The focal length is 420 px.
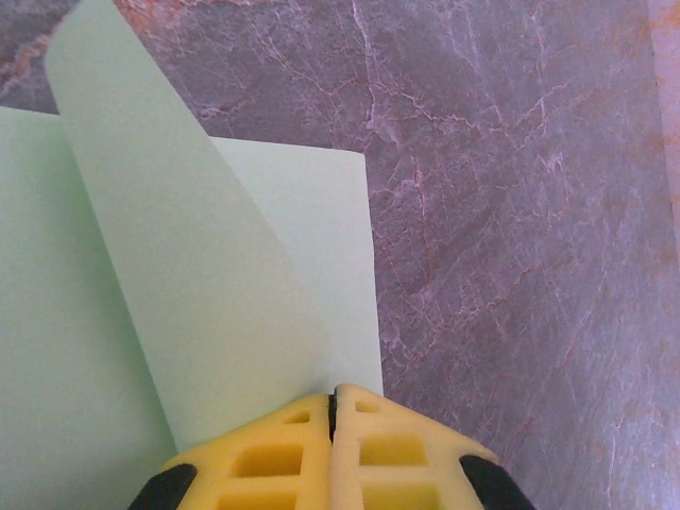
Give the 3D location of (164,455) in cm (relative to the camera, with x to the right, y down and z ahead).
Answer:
(-3.0, 3.5, 7.3)

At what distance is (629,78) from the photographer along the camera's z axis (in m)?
0.363

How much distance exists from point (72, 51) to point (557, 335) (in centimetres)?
21.7

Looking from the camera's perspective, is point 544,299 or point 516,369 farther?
point 544,299

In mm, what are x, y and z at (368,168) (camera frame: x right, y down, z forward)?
(9, -25, 117)

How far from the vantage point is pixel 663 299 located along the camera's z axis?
38.9 cm

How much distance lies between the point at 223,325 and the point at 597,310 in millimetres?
251

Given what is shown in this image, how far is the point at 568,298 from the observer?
0.218 m

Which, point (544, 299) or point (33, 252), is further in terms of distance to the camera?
point (544, 299)

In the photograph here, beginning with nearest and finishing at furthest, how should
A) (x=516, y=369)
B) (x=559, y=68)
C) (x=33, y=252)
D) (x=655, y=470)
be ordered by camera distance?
(x=33, y=252), (x=516, y=369), (x=559, y=68), (x=655, y=470)

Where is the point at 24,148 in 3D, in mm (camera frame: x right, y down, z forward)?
(-47, -16, 63)

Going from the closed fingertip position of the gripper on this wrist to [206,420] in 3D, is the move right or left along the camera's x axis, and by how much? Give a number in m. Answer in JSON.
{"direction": "left", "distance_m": 0.024}

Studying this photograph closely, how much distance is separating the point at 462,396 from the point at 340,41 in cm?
11.8

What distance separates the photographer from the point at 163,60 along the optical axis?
7.9 cm

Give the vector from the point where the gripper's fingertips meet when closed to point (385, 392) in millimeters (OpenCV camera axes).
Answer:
(13, 3, 22)

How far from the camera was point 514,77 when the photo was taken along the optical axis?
19.2 centimetres

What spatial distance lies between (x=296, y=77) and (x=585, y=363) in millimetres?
221

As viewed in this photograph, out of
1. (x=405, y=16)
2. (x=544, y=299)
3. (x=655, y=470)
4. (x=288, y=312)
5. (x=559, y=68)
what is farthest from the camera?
(x=655, y=470)

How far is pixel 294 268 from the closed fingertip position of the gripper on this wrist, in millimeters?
34

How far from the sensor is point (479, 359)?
0.151 meters

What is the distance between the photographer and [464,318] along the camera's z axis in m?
0.146

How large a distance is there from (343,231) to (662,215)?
46.0 cm

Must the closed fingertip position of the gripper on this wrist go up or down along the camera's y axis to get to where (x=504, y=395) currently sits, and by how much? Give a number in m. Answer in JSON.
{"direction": "down", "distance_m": 0.020}

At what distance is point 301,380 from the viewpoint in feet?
0.289

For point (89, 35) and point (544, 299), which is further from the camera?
point (544, 299)

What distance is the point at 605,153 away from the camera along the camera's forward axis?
0.289 m

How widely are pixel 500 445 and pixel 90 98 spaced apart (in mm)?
168
